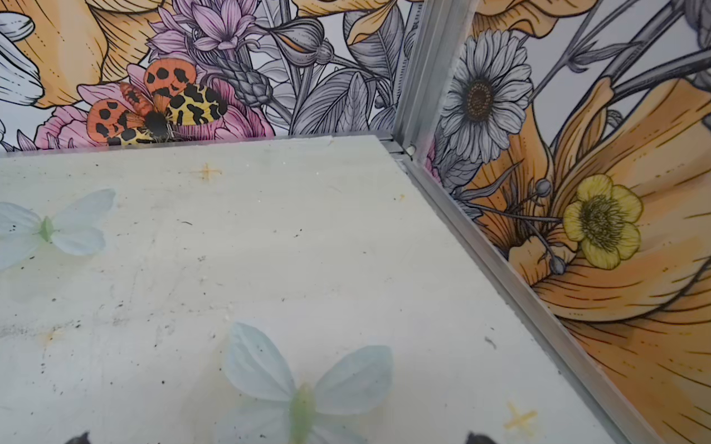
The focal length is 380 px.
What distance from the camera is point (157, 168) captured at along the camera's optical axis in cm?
33.9

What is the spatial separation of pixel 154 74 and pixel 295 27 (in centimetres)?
15.5

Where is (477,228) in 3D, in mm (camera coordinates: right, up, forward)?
(126, -9, 447)

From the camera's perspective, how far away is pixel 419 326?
0.866 ft

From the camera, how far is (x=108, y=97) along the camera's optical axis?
357 mm

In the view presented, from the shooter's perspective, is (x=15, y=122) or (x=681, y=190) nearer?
(x=681, y=190)

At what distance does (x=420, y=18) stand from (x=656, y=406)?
1.268 feet

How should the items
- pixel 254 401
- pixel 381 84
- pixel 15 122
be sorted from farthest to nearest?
pixel 381 84, pixel 15 122, pixel 254 401

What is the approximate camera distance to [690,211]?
11.04 inches

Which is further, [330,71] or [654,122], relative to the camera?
[330,71]

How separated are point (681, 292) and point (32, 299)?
423 millimetres

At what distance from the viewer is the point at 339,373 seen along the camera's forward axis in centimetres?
22.4

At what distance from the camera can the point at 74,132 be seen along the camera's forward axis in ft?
1.183

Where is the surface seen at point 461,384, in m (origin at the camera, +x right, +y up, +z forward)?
(0.060, -0.092, 0.238)

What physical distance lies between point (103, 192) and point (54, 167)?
6.9 cm

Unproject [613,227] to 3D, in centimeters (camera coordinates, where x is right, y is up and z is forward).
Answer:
(18.2, -0.5, 32.1)

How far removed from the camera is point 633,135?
0.305m

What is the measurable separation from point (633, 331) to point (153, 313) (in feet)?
1.111

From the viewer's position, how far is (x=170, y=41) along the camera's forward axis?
35.5 centimetres

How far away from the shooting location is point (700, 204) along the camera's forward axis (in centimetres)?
27.6

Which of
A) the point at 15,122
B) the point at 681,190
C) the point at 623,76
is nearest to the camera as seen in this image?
the point at 681,190

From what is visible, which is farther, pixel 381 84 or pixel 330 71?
pixel 381 84

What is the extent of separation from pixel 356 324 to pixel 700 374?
21.4cm
